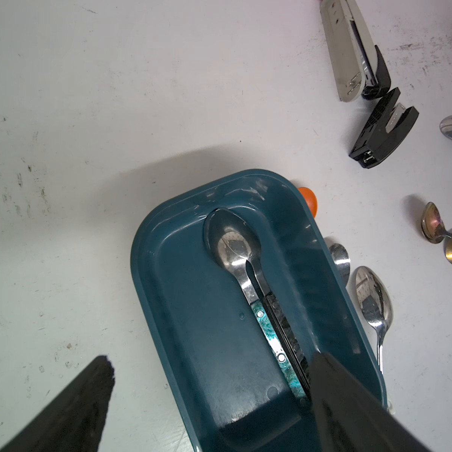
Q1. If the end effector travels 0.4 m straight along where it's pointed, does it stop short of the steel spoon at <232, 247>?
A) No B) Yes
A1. A

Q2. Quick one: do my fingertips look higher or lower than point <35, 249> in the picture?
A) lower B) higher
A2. A

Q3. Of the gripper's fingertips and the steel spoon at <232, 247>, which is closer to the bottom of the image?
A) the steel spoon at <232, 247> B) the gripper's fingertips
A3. B

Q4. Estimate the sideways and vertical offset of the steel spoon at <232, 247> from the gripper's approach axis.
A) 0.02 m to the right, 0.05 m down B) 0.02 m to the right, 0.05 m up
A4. A

